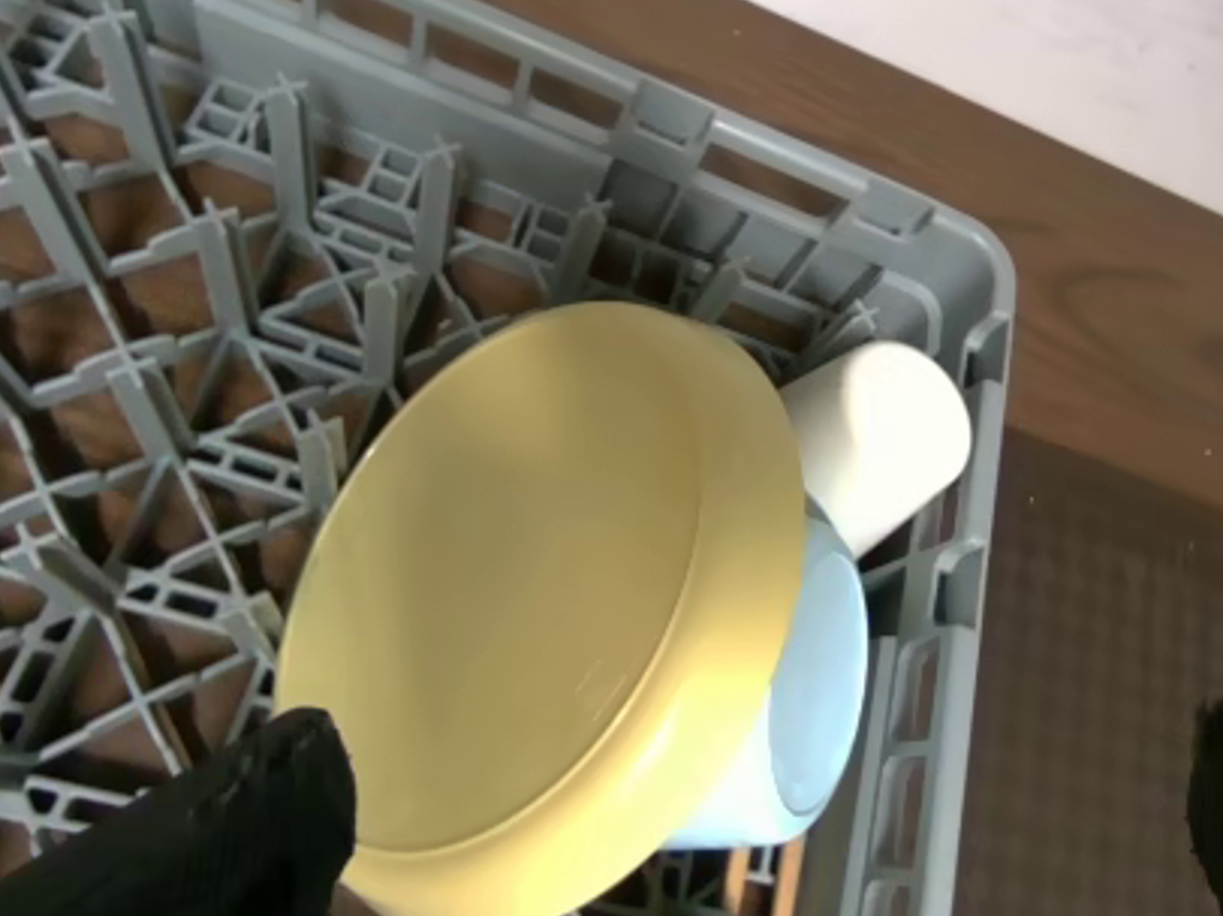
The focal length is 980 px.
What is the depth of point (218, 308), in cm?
33.8
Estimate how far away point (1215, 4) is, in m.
0.486
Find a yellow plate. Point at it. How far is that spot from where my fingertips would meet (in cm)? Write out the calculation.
Where the fingertips would meet: pixel (751, 753), depth: about 9.5 cm
Yellow plate: pixel (534, 634), depth: about 24.2 cm
Ahead = object depth - fingertip depth = 24.2 - 9.5 = 14.7 cm
Right of the fingertips: about -5.5 cm
Down from the fingertips: about 2.2 cm
Distance = sqrt(ahead^2 + right^2 + down^2) = sqrt(14.7^2 + (-5.5)^2 + 2.2^2) = 15.8 cm
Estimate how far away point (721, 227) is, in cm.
42.0
